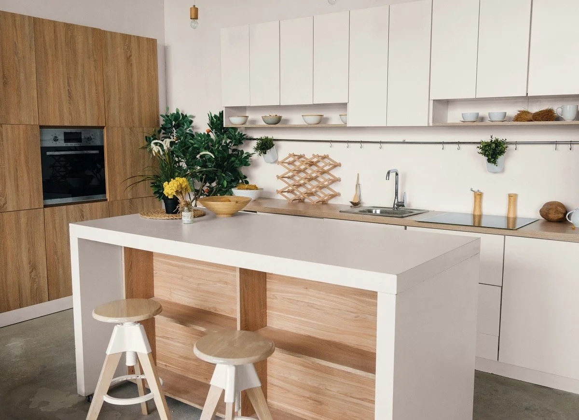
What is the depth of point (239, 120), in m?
4.891
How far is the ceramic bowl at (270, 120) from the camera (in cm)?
468.4
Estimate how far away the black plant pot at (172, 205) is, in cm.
316.4
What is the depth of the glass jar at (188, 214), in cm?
293.8
